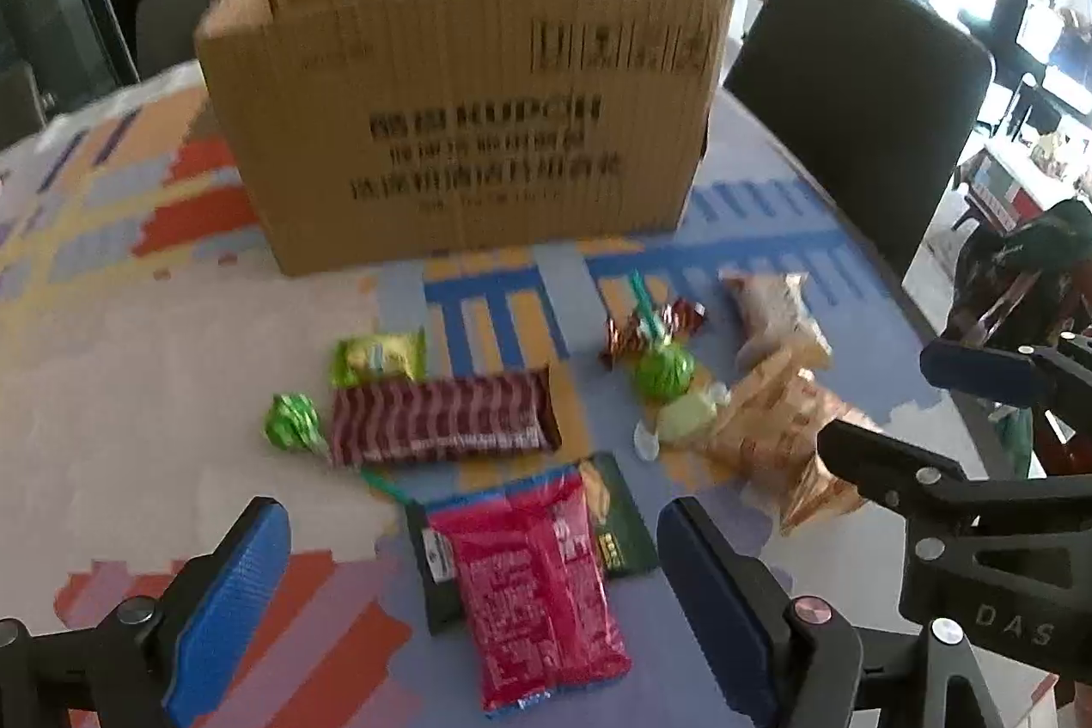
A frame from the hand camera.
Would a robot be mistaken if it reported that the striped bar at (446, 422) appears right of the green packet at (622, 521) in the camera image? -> yes
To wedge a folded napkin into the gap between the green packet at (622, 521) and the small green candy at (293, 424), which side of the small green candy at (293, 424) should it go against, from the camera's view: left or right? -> right
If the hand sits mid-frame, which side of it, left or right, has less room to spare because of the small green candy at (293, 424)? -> left
